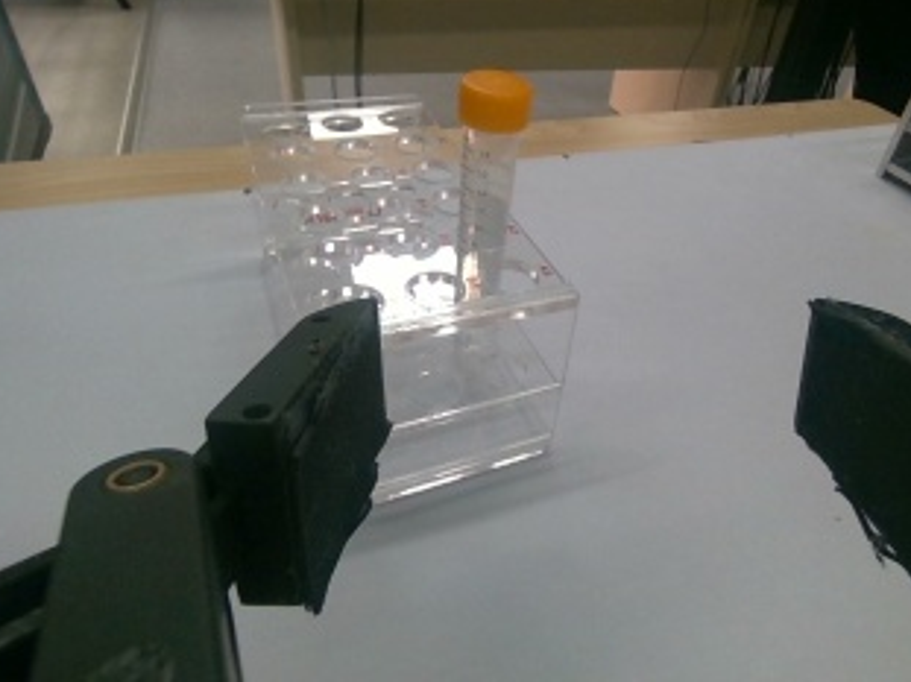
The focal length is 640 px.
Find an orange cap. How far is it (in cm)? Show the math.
Location: (493, 95)
Edge pixels: (461, 102), (531, 102)
Apparent span = 531 - 461 = 70 px
Actual span ≈ 1.9 cm
Distance = focal length · actual span / apparent span = 640 · 1.9 / 70 = 17.4 cm
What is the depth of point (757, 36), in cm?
168.6
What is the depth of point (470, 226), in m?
0.201
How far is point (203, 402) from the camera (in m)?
0.235
